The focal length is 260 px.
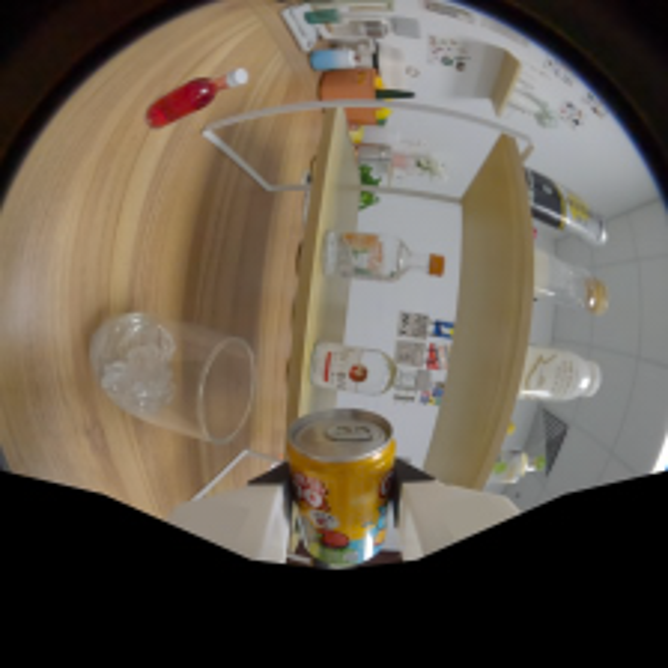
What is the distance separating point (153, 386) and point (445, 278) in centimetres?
205.8

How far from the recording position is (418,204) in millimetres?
1836

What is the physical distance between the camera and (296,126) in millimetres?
414

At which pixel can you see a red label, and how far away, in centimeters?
(359, 368), 19.9 centimeters

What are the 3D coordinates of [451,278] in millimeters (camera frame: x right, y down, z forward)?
(917, -445, 1857)

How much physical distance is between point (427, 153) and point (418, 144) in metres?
0.10

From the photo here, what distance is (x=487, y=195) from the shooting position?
0.22 meters

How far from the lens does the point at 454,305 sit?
187.6 centimetres

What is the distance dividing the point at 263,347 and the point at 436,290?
1.72 metres

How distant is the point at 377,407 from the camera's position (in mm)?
2056

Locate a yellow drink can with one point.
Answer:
(341, 499)

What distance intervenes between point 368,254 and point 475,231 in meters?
0.18

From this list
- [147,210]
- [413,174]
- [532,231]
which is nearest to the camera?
[532,231]

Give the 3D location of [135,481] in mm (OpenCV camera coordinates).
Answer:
(-206, 152, 174)

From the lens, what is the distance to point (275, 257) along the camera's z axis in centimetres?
47.2

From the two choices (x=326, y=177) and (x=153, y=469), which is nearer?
(x=326, y=177)

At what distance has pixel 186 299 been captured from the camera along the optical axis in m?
0.26

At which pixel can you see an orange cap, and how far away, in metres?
(436, 266), 0.192 metres

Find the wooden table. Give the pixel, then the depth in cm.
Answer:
[135, 225], 16.1 cm

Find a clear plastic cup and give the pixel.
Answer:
[171,374]

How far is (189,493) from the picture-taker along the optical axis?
0.877 feet

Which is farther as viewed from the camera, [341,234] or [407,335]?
[407,335]
